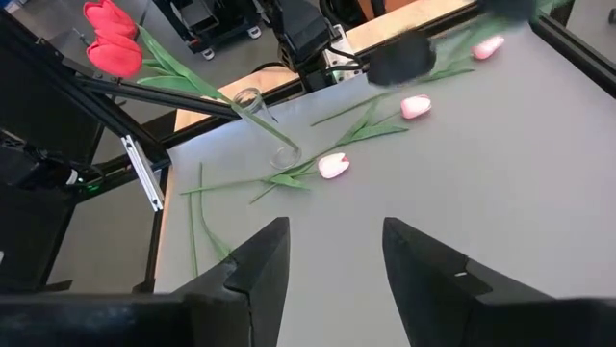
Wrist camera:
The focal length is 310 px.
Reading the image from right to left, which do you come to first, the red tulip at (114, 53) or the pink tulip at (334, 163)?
the pink tulip
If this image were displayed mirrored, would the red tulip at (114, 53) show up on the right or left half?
right
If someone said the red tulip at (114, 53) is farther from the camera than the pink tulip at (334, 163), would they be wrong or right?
wrong
